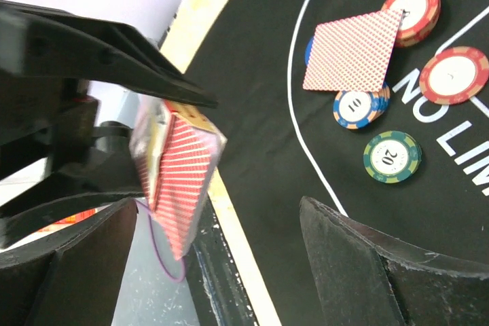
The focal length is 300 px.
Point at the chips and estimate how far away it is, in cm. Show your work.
Position in the image: (392, 157)
Edge pixels: (371, 177), (412, 137)
Size in pixels = sqrt((412 - 371)**2 + (177 - 137)**2) = 57 px
Actual size ~ 4.1 cm
Distance = focal length * actual size / size in pixels = 300 * 4.1 / 57 = 21.6 cm
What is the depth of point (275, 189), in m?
0.33
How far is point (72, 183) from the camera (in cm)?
18.1
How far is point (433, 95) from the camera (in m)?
0.21
